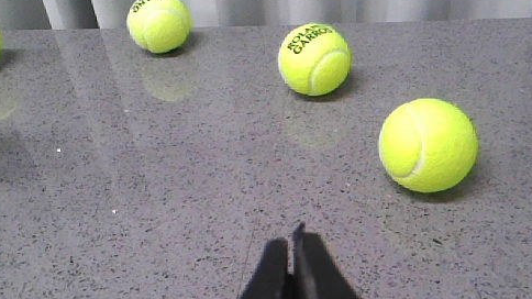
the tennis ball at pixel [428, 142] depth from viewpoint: 357 millimeters
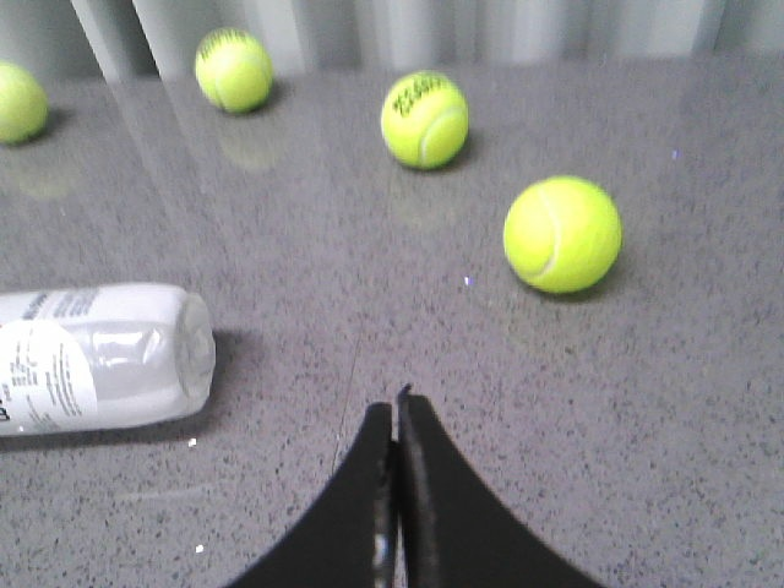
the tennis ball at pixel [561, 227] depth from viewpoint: 334 millimeters
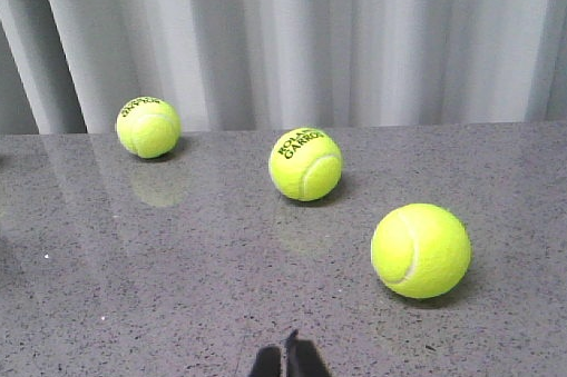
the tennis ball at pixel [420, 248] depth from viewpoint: 358 millimeters
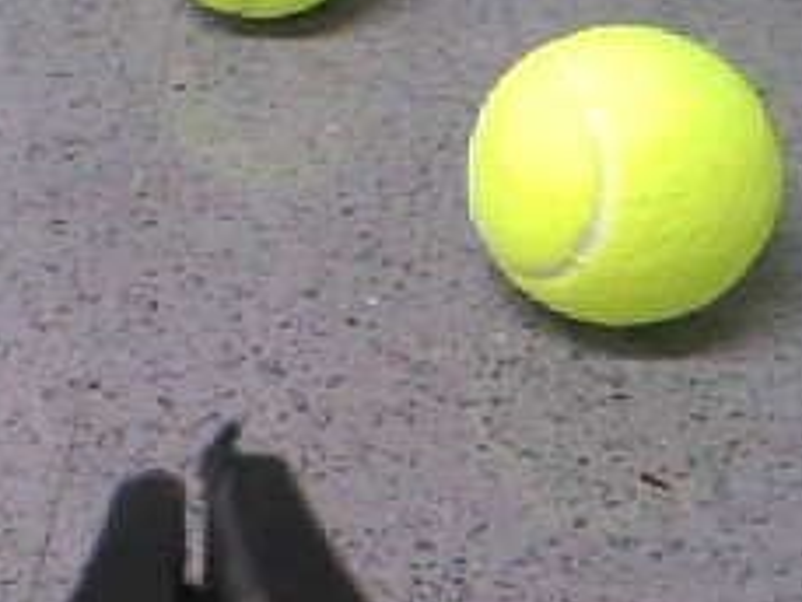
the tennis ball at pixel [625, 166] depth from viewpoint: 358 millimeters
